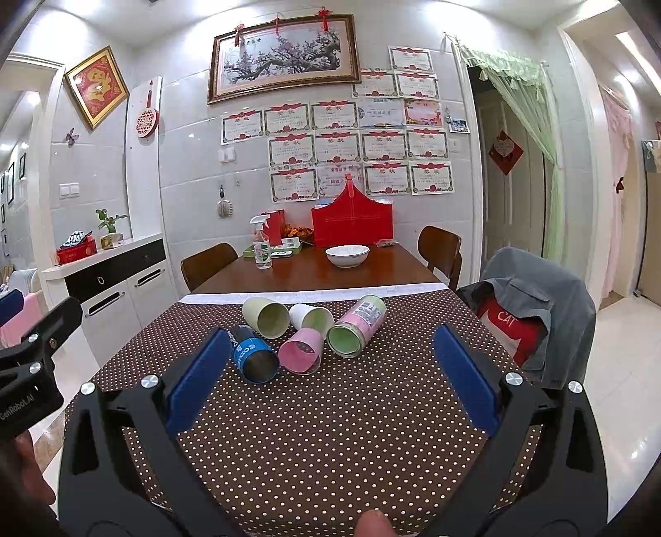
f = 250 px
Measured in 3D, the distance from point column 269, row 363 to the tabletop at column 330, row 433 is 15.7 cm.
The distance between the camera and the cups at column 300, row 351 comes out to 40.0 cm.
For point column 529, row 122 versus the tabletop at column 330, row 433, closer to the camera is the tabletop at column 330, row 433.
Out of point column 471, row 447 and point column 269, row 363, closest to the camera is point column 471, row 447.
